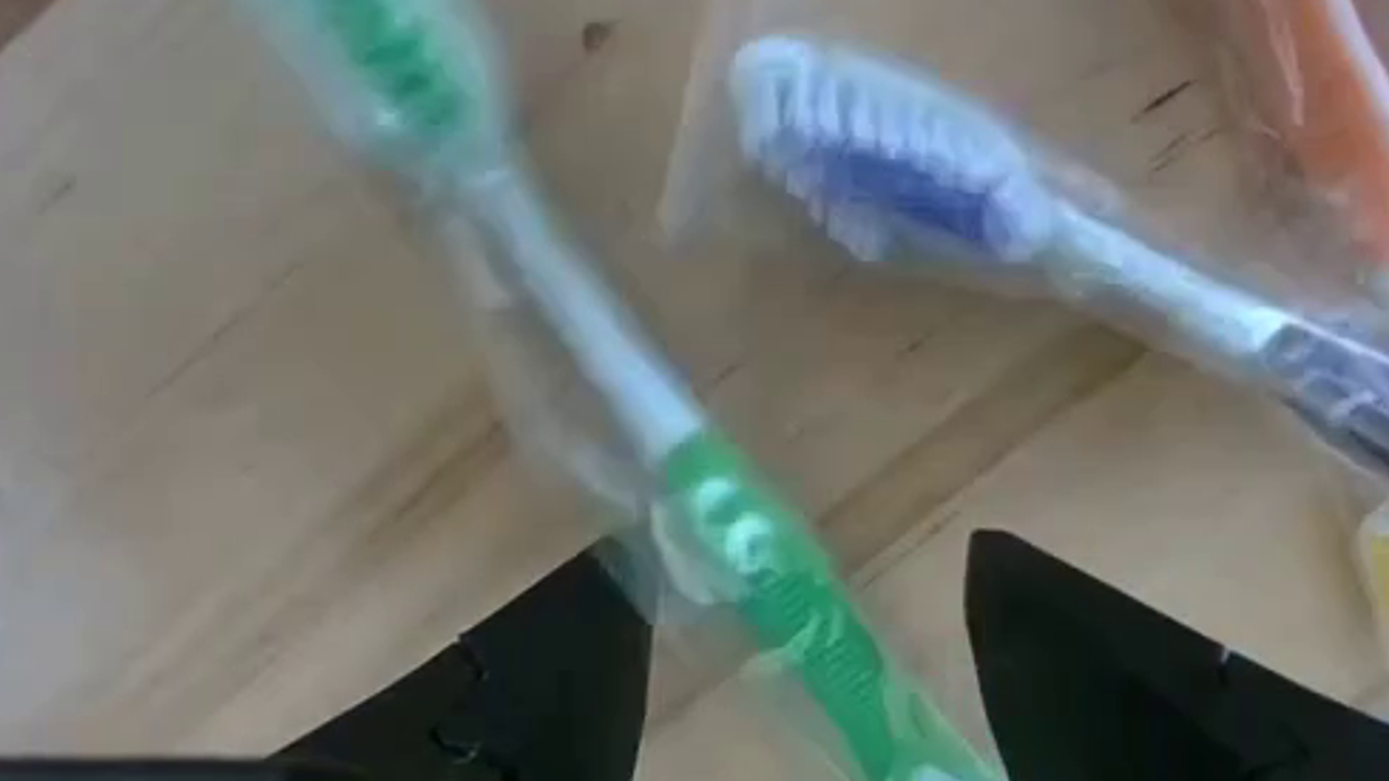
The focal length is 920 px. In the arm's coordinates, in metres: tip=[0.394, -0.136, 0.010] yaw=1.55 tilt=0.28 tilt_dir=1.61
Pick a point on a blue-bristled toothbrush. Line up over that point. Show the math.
Blue-bristled toothbrush: at (1086, 257)
Going straight down, the gripper lands at: (799, 571)
Gap right in the image: about 0.033 m
Gap up in the image: about 0.037 m
Image right, in the arm's axes = (cos(yaw), sin(yaw)) = (cos(1.55), sin(1.55)) = (0.021, 1.000)
Image up, in the arm's axes = (-sin(yaw), cos(yaw)) = (-1.000, 0.021)
Move = gap right * image right + gap up * image up = 0.033 * (0.021, 1.000) + 0.037 * (-1.000, 0.021) = (-0.036, 0.034) m
New position = tip + move = (0.394, -0.136) + (-0.036, 0.034) = (0.358, -0.102) m
Length of the move = sqrt((-0.036)^2 + 0.034^2) = 0.050 m
Already lined up (within 0.02 m)? 0.050 >= 0.02, so no
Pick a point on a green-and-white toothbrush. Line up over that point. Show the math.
Green-and-white toothbrush: at (714, 512)
Going straight down, the gripper lands at: (799, 571)
Gap right in the image: about -0.010 m
Gap up in the image: about 0.009 m
Image right, in the arm's axes = (cos(yaw), sin(yaw)) = (cos(1.55), sin(1.55)) = (0.021, 1.000)
Image up, in the arm's axes = (-sin(yaw), cos(yaw)) = (-1.000, 0.021)
Move = gap right * image right + gap up * image up = -0.010 * (0.021, 1.000) + 0.009 * (-1.000, 0.021) = (-0.009, -0.010) m
New position = tip + move = (0.394, -0.136) + (-0.009, -0.010) = (0.385, -0.146) m
Length of the move = sqrt((-0.009)^2 + (-0.010)^2) = 0.013 m
Already lined up (within 0.02 m)? 0.013 < 0.02, so yes
